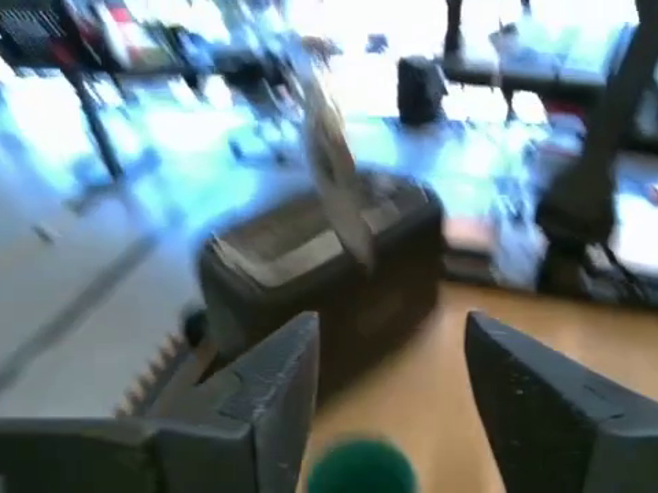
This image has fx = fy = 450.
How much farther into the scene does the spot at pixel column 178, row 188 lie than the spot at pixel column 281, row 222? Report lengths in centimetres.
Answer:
Close to 228.1 centimeters.
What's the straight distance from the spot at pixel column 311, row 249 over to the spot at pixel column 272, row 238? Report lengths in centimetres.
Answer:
Just about 4.1 centimeters.
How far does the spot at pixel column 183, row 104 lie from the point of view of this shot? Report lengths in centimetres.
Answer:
Somewhere near 374.7 centimeters.
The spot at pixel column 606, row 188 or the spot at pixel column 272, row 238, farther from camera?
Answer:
The spot at pixel column 606, row 188 is more distant.
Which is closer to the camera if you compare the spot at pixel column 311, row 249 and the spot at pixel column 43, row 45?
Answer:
The spot at pixel column 311, row 249 is closest.
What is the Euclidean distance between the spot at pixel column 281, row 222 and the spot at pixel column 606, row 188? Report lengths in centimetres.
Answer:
They're about 34.0 centimeters apart.
